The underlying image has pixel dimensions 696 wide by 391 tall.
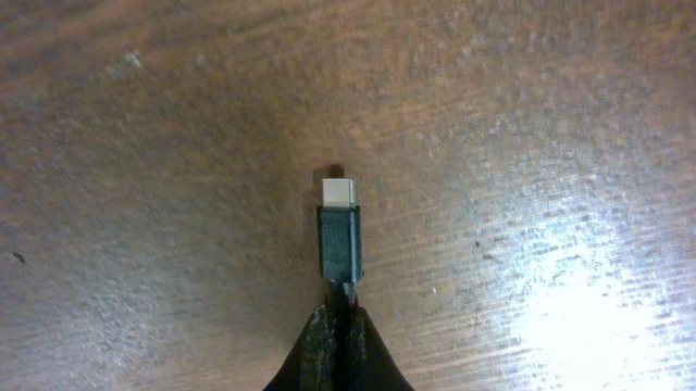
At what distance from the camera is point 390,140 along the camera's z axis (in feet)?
0.28

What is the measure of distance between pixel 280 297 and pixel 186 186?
0.128 ft

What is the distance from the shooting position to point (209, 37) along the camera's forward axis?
0.268 ft

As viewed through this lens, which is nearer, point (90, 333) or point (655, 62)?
point (655, 62)

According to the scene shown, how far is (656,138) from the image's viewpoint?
8.4 cm

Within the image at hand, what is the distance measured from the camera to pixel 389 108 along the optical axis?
0.278 feet

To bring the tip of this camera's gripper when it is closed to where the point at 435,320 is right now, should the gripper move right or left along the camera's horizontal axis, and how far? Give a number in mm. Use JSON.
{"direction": "right", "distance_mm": 26}

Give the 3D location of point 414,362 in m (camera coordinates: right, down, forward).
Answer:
(0.020, 0.049, 0.102)

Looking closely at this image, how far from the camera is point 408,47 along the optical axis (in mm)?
81

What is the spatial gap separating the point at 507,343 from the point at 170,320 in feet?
0.32

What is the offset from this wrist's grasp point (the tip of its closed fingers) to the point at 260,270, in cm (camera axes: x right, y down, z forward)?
(-2.3, -1.4, 0.2)

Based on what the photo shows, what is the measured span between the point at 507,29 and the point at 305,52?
0.05 metres

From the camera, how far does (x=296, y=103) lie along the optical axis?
0.09m

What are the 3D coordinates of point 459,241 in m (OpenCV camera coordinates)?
(0.030, 0.012, 0.093)

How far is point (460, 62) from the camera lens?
82 mm

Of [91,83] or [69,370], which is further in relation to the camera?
[69,370]

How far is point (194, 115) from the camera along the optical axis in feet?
0.28

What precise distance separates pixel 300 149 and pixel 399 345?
0.06m

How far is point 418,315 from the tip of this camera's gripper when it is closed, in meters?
0.02

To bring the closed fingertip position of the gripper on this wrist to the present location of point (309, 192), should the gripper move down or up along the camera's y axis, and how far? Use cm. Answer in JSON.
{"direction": "up", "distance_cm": 3.5}

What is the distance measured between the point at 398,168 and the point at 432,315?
0.04 meters

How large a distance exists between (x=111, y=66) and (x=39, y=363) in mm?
93

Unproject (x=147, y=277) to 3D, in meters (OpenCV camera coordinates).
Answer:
(-0.055, 0.023, 0.098)

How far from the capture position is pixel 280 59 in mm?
83
